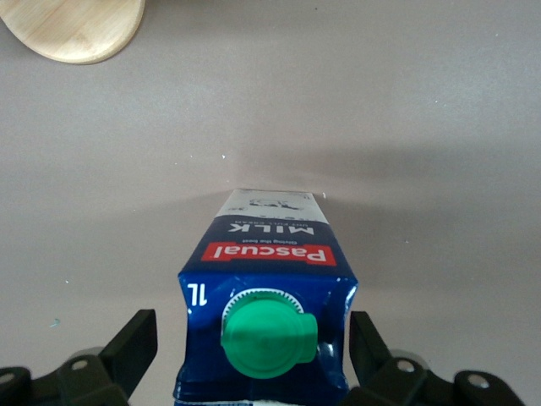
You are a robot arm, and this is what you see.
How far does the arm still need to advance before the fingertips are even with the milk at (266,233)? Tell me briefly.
Around 0.7 inches to go.

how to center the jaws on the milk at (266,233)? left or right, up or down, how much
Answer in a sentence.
Adjust 0.3 inches right and 1.8 inches up.

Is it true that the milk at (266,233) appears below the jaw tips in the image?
No.

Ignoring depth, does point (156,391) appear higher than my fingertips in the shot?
No.

